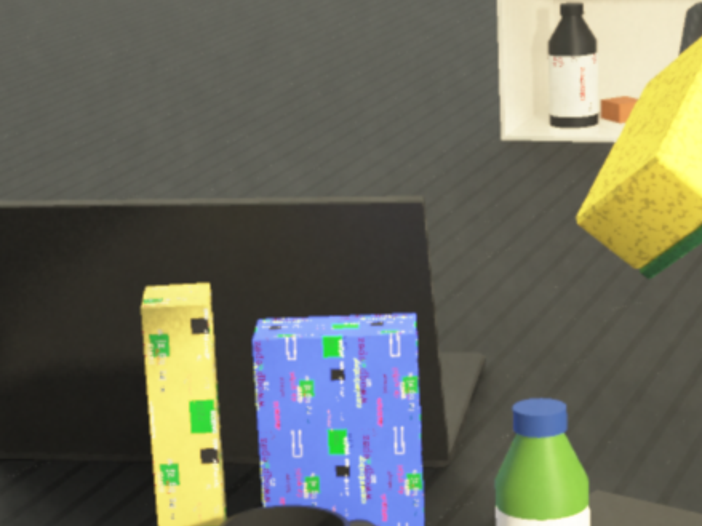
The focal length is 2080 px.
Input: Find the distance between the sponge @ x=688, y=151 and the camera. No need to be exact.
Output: Approximately 0.8 m
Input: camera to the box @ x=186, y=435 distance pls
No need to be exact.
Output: Approximately 1.2 m
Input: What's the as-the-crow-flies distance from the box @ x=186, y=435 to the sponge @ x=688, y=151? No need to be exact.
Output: Approximately 0.5 m
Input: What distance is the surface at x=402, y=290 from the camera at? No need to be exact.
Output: Approximately 1.4 m
